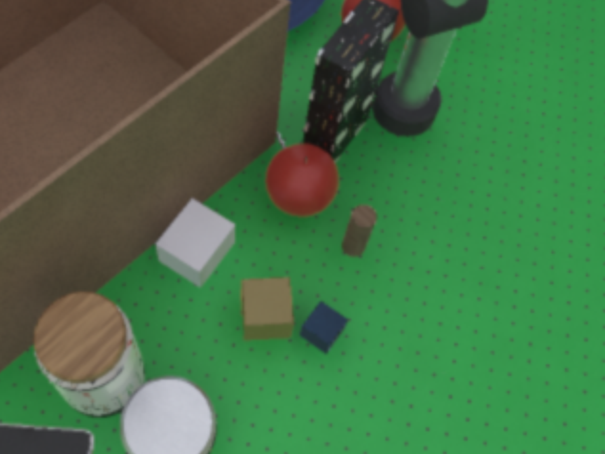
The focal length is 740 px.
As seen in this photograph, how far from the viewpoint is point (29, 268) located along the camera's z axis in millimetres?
591

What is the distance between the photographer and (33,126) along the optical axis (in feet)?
2.632

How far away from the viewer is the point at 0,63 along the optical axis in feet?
2.713

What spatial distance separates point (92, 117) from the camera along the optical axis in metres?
0.815

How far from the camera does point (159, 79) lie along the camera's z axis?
846mm

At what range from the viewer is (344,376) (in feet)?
2.342

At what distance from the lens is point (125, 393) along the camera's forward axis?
0.637m

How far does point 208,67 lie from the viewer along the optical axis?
59.7 cm

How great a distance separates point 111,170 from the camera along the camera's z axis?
23.14 inches
